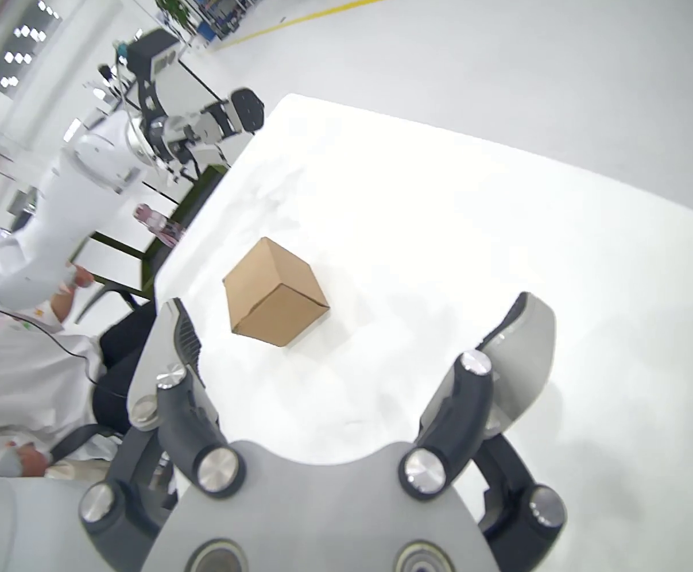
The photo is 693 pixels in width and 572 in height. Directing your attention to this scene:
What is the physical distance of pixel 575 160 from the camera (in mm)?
803

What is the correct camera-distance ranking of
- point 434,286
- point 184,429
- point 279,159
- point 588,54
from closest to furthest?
1. point 184,429
2. point 434,286
3. point 279,159
4. point 588,54

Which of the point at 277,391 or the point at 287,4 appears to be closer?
the point at 277,391

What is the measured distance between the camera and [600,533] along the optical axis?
0.478 ft

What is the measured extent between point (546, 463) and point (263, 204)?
511 mm

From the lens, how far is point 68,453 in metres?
0.596

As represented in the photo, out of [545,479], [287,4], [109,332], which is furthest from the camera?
[287,4]

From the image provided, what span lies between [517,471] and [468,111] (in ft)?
4.502

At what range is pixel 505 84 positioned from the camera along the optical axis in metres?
1.047

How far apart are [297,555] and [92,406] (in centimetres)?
93.0

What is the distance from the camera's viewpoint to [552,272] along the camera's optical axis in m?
0.209

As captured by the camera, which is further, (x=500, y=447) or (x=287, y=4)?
(x=287, y=4)

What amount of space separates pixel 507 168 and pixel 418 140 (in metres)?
0.123

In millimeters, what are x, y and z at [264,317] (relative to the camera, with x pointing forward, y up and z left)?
(293, -33, 89)

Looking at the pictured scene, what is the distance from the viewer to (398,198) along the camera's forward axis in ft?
1.062

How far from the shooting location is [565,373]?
185 millimetres

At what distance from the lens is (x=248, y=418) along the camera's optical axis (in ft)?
1.135

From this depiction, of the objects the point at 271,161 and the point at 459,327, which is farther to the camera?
the point at 271,161

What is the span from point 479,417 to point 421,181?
29.4 cm

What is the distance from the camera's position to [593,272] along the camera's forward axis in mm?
193

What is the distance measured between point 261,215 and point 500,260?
0.400 m

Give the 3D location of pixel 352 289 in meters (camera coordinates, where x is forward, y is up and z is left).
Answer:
(0.319, -0.002, -0.005)

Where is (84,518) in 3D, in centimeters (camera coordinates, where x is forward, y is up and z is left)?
(5.4, -5.3, 5.9)
